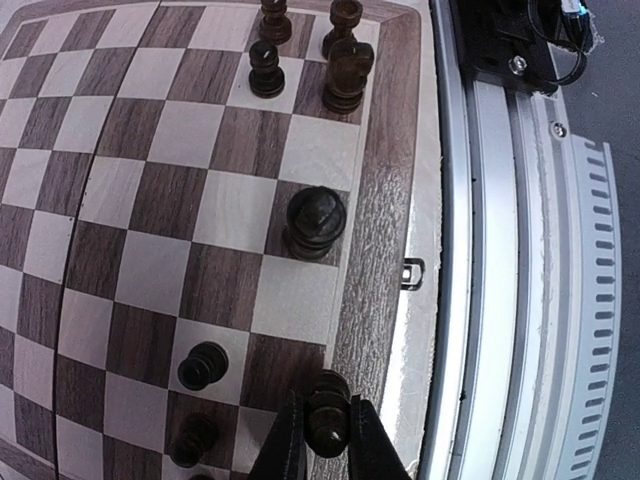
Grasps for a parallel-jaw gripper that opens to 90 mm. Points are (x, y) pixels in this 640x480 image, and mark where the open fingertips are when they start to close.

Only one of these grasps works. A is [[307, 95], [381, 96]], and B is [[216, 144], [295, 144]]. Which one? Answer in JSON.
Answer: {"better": "A", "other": "misses"}

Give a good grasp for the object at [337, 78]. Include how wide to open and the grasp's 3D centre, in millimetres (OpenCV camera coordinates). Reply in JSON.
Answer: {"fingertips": [[309, 87], [378, 90]], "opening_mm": 29, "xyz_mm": [10, -64, 139]}

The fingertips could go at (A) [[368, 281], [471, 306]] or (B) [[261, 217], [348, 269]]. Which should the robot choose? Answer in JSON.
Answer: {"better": "B", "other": "misses"}

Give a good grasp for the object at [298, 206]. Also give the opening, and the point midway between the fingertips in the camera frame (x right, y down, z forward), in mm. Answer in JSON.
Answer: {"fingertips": [[257, 216], [369, 247]], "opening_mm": 38, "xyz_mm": [-3, -3, 115]}

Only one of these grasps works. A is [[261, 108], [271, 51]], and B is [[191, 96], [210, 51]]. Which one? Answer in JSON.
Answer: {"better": "A", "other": "misses"}

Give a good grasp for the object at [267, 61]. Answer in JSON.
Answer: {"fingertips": [[235, 100], [287, 50]]}

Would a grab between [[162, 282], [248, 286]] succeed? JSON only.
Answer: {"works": false, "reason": "misses"}

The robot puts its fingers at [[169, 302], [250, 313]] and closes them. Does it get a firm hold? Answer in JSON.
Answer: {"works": false, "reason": "misses"}

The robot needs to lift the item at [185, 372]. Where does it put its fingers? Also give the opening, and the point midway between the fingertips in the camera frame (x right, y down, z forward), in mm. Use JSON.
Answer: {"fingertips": [[165, 360], [250, 363]], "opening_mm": 34, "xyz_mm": [-43, 45, 122]}

